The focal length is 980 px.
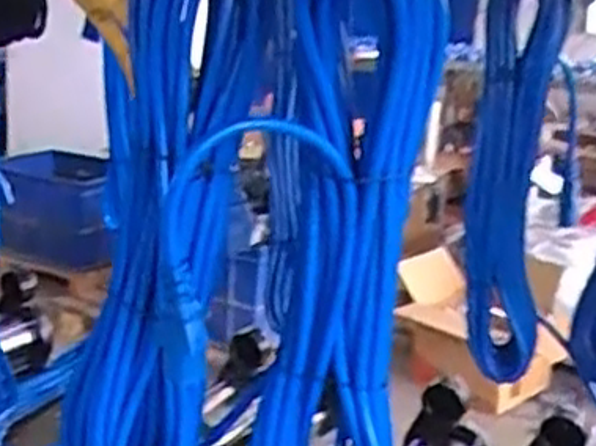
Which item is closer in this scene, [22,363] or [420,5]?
[420,5]

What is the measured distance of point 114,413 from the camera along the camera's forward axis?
1.916 feet

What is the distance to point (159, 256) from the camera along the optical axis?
553 millimetres

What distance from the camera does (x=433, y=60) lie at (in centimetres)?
47.5

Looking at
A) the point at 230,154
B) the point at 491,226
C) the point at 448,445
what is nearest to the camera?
the point at 230,154

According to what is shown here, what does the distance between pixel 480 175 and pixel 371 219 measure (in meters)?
0.31

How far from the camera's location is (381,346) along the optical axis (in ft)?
1.75

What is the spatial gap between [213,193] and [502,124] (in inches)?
13.32

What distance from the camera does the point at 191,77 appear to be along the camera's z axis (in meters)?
0.53

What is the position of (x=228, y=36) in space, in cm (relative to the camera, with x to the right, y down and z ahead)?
(-3.6, -9.8, 51.6)

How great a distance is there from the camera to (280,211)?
52.7 centimetres

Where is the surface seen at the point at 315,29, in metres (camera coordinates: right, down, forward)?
(0.008, -0.095, 0.483)

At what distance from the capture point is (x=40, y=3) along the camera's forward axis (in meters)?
0.63

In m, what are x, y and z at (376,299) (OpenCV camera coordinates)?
(0.041, 0.040, 0.528)

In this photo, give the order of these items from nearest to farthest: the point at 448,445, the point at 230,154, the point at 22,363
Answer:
the point at 230,154 < the point at 448,445 < the point at 22,363

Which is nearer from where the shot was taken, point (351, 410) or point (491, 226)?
point (351, 410)

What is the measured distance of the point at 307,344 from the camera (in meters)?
0.54

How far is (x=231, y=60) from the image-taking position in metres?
0.52

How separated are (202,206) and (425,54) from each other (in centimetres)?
14.6

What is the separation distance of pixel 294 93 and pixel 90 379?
0.22 metres

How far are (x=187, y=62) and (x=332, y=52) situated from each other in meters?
0.08

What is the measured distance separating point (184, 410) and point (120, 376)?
45 mm
